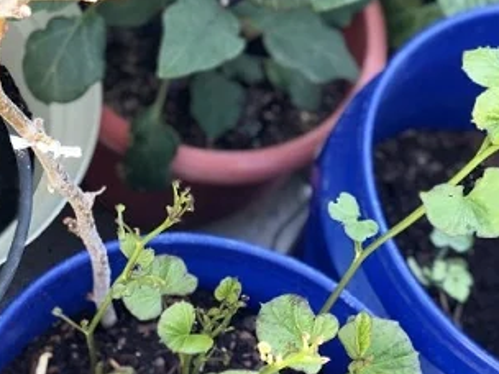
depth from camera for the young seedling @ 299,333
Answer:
101 centimeters.
